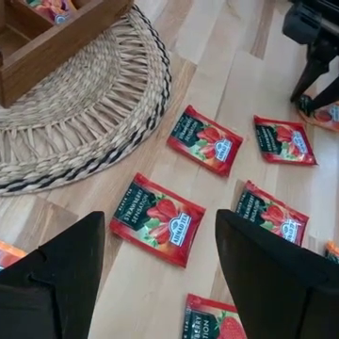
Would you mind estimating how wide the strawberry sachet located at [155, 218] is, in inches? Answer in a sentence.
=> A grasp on the strawberry sachet located at [155, 218] requires a jaw opening of about 2.9 in.
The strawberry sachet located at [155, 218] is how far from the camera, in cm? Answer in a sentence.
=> The depth of the strawberry sachet located at [155, 218] is 27.9 cm.
